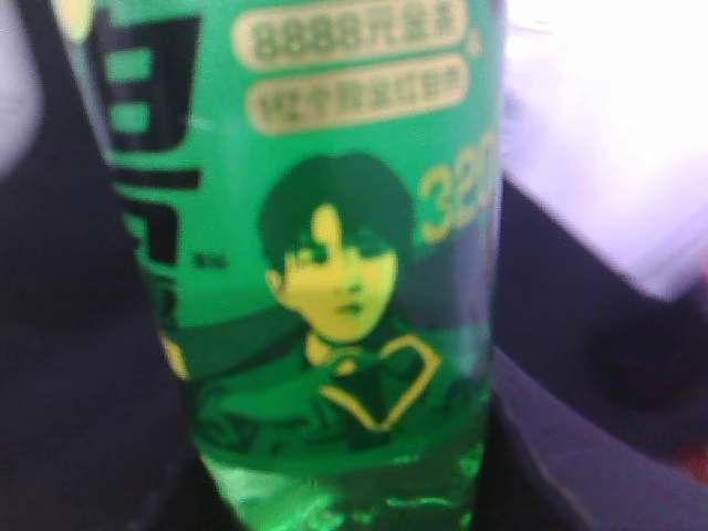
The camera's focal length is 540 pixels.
Input: what is distance of point (615, 304) to the camera
I need it in cm.
Output: 36.6 centimetres
Input: Let me check the distance from point (32, 416) to point (621, 73). I need it in cm.
Output: 39.3 centimetres
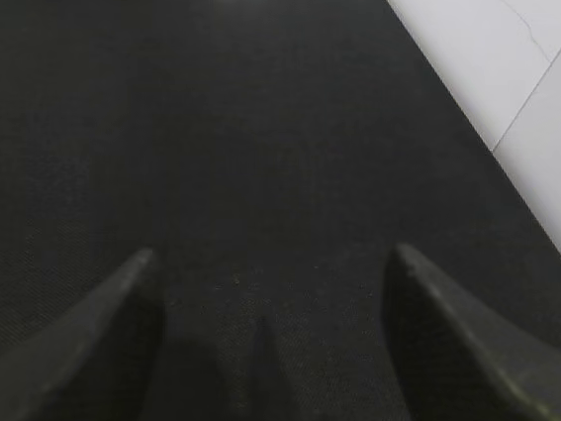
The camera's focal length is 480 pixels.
Input: what is distance of point (477, 23) to the camera
I need it in cm.
Output: 37.7 centimetres
Input: Let me check the distance from point (229, 133) to point (226, 267). I need it in cm.
Output: 10.6 centimetres
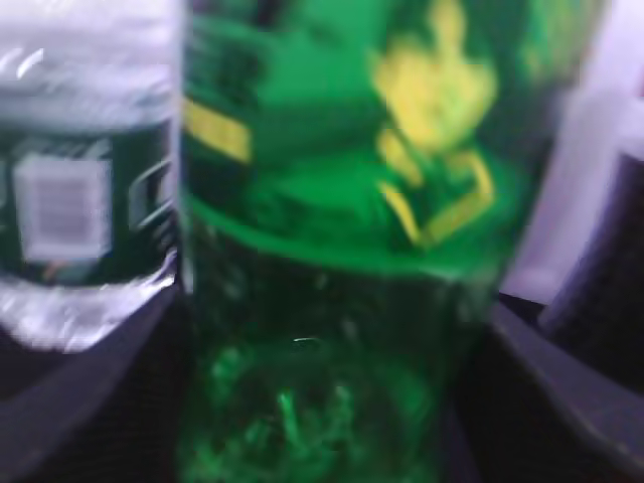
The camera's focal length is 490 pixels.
Input: what is distance of point (24, 118) to the camera
I need it in cm.
Output: 13.4 centimetres
Input: Let me check the distance from point (166, 148) to point (76, 35). I need it in cm.
Output: 3.8 centimetres
